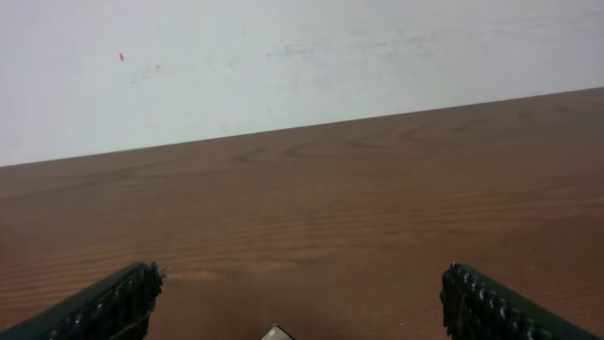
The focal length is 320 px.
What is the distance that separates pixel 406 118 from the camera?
2.037ft

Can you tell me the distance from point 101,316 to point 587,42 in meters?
0.893

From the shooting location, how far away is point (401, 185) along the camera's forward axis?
1.400 feet

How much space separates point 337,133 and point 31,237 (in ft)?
1.551

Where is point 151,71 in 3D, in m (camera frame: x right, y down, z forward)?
(-0.258, -0.169, 0.537)

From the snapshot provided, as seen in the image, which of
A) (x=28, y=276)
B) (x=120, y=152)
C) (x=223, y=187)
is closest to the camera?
(x=28, y=276)

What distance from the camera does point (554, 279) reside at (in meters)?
0.282

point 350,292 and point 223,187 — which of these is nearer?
point 350,292

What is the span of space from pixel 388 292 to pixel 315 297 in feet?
0.219

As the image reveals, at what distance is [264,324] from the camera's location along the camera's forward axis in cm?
26.7

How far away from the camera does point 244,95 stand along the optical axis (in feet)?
1.906

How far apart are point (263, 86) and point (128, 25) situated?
9.29 inches

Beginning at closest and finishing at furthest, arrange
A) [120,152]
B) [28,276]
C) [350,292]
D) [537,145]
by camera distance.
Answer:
[350,292], [28,276], [537,145], [120,152]

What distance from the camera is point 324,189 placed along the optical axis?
430 mm

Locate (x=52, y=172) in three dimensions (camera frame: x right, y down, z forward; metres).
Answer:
(-0.431, 0.004, 0.538)

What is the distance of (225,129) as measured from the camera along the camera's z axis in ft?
1.990

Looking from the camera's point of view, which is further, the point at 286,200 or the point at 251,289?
the point at 286,200

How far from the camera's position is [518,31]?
604 mm

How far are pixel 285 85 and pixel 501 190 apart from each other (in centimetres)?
38.5

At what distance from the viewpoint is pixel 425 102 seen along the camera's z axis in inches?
25.43

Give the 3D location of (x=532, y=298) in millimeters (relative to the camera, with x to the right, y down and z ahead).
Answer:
(197, 110, 267)

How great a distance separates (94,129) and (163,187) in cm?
22.3

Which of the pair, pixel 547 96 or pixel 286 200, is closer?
pixel 286 200
